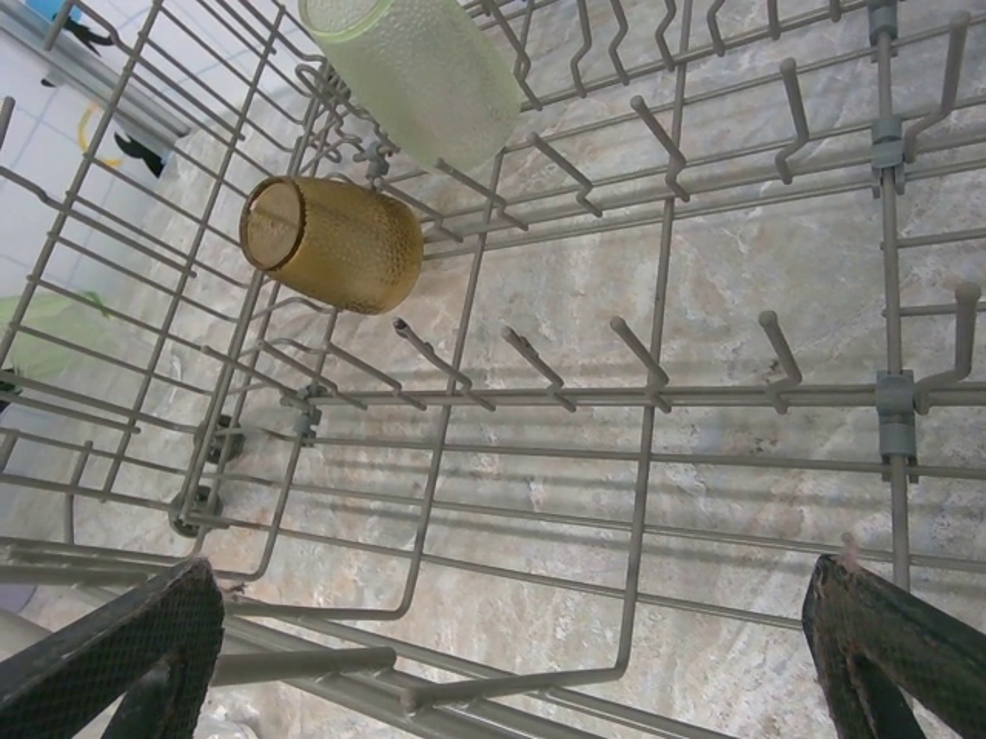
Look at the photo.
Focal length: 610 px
Query: Were the pale cup at (x=415, y=70) moved across to the gripper's other side, would it appear right of the gripper in the image?
Result: yes
Query: In the picture, is moving to the amber cup at (x=332, y=244) from the centre a move towards or away from the right edge?
Result: away from
